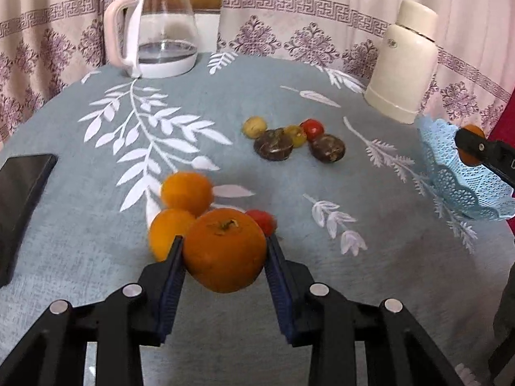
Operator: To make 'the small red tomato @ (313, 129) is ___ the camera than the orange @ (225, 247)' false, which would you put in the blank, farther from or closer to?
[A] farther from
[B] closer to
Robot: [B]
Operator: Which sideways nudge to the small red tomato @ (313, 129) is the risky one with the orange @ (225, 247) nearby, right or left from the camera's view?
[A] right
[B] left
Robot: [B]
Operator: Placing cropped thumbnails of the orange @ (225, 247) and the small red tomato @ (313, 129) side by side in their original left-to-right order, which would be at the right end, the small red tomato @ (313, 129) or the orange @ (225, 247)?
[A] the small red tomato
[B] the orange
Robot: [A]
